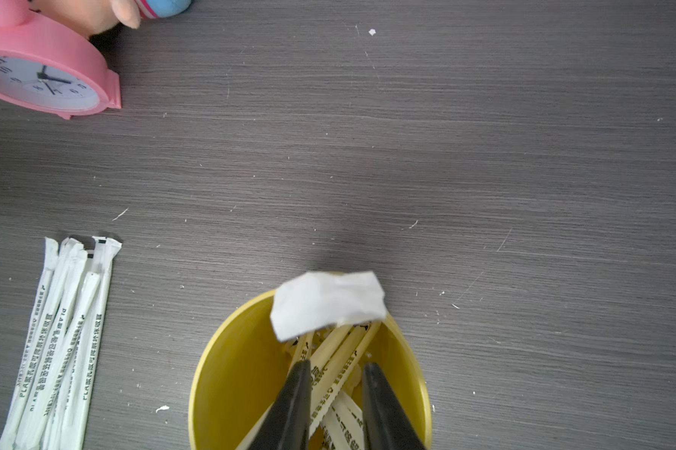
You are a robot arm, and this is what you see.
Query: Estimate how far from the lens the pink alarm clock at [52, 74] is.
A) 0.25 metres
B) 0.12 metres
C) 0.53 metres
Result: A
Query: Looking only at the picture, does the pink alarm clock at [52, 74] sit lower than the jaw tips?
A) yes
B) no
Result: B
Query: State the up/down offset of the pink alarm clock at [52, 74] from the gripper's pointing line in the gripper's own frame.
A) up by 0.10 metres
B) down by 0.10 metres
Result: A
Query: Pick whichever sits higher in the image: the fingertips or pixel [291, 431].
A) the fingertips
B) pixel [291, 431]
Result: A
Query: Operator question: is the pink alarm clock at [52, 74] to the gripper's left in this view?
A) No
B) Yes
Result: B
